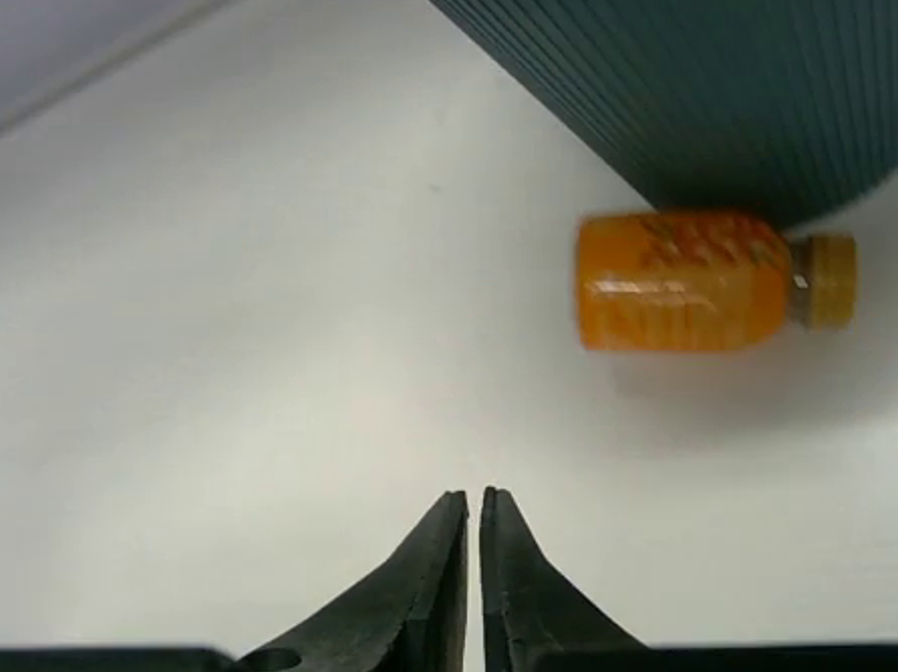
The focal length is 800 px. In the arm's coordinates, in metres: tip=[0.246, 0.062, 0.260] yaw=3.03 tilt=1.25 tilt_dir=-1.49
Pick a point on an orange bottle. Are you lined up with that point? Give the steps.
Orange bottle: at (693, 278)
Spot straight below the gripper: (773, 594)
Gap right in the image ≈ -0.002 m
Gap up in the image ≈ 0.122 m
Image right, in the arm's axes = (cos(yaw), sin(yaw)) = (cos(3.03), sin(3.03)) = (-0.994, 0.111)
Image up, in the arm's axes = (-sin(yaw), cos(yaw)) = (-0.111, -0.994)
Move = gap right × image right + gap up × image up = -0.002 × (-0.994, 0.111) + 0.122 × (-0.111, -0.994) = (-0.012, -0.121) m
Target = tip + move = (0.246, 0.062) + (-0.012, -0.121) = (0.234, -0.059) m
Distance to move = √((-0.012)² + (-0.121)²) = 0.122 m
Lined up (within 0.02 m)? 0.122 ≥ 0.02, so no
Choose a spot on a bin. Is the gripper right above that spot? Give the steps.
Bin: at (756, 65)
Spot straight below the gripper: (773, 594)
Gap right in the image ≈ 0.047 m (as if seen from straight overhead; perspective puts the point's pixel left of the landing spot)
Gap up in the image ≈ 0.146 m
Image right, in the arm's axes = (cos(yaw), sin(yaw)) = (cos(3.03), sin(3.03)) = (-0.994, 0.111)
Image up, in the arm's axes = (-sin(yaw), cos(yaw)) = (-0.111, -0.994)
Move = gap right × image right + gap up × image up = 0.047 × (-0.994, 0.111) + 0.146 × (-0.111, -0.994) = (-0.063, -0.140) m
Target = tip + move = (0.246, 0.062) + (-0.063, -0.140) = (0.183, -0.078) m
Distance to move = √((-0.063)² + (-0.140)²) = 0.154 m
Lined up (within 0.02 m)? 0.154 ≥ 0.02, so no
